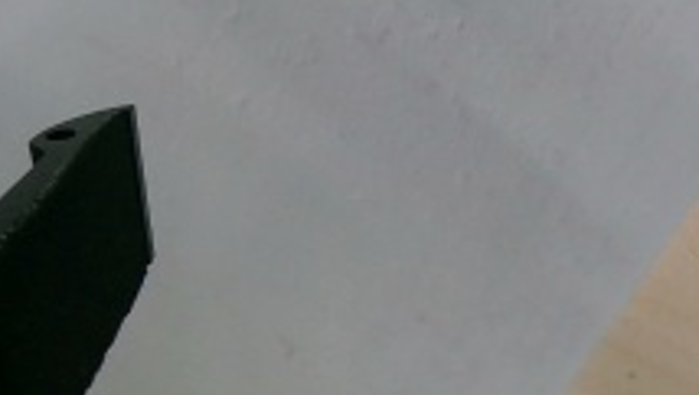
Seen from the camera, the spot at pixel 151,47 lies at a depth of 270 mm.
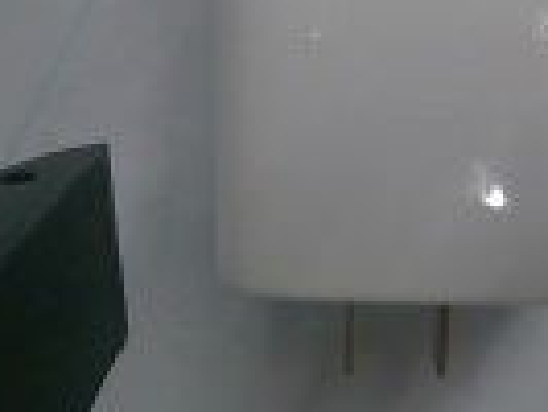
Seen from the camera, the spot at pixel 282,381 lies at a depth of 140 mm.
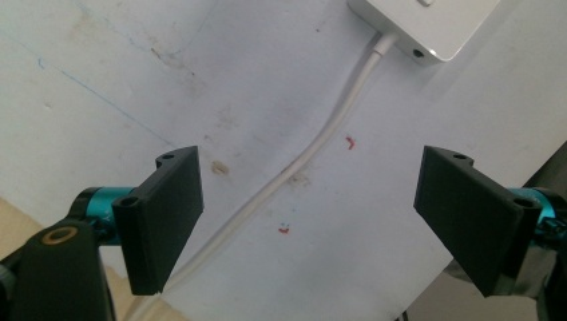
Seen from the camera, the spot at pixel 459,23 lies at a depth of 196 mm.
